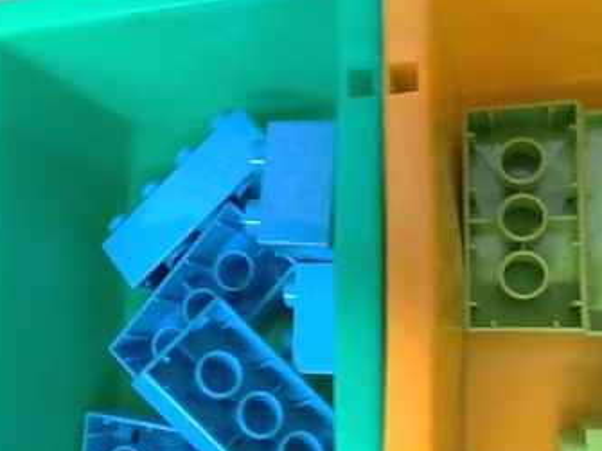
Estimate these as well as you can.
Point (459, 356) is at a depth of 19.4 cm.
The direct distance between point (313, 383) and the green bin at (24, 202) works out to 10.2 cm.
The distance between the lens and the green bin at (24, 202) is 21.0 cm.
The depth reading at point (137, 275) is 22.3 cm.
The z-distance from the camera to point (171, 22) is 18.8 cm.
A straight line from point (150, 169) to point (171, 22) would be 8.4 cm long.
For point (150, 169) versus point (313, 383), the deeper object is point (150, 169).
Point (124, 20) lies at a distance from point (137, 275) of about 7.8 cm.
